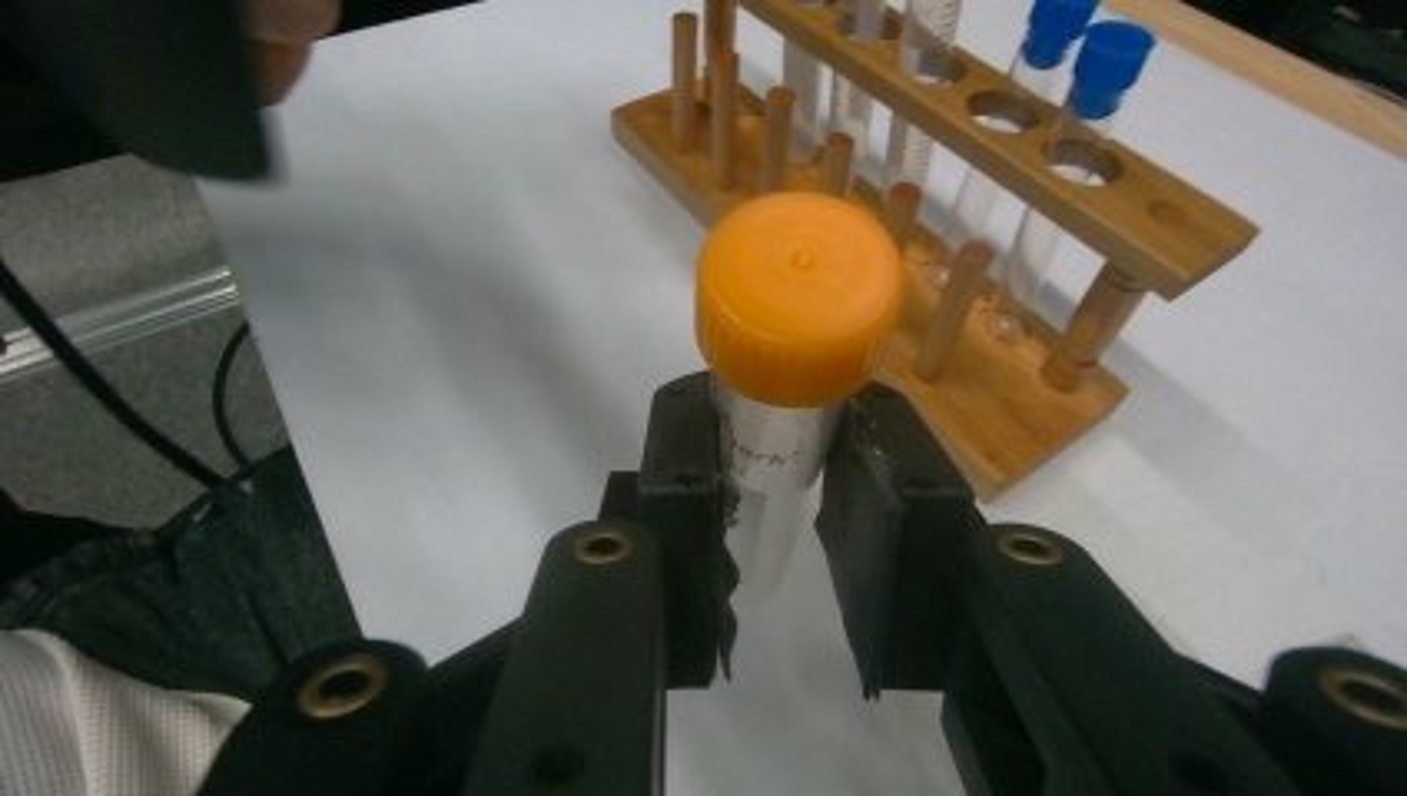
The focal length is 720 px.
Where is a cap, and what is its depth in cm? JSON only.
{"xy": [798, 293], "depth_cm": 5.6}
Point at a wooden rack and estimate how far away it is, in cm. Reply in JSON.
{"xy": [1010, 399], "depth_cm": 24.3}
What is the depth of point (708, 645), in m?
0.08
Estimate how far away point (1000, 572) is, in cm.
6.6
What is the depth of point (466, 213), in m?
0.31
